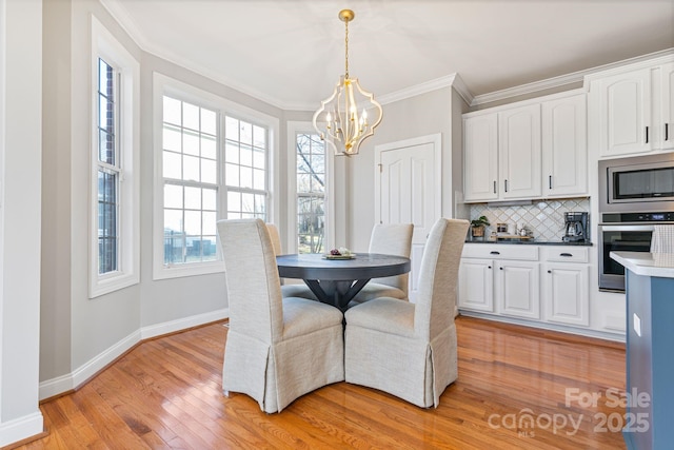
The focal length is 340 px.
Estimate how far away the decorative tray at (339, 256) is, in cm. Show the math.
Opposite edges: (322, 257), (355, 257)
Physical size ~ 23.9 cm
Apparent size = 355 - 322 = 33 px
Depth = focal length * physical size / apparent size = 340 * 23.9 / 33 = 246.2 cm
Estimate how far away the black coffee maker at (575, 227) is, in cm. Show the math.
Opposite edges: (575, 211), (575, 242)
Physical size ~ 32.5 cm
Apparent size = 242 - 211 = 31 px
Depth = focal length * physical size / apparent size = 340 * 32.5 / 31 = 356.5 cm
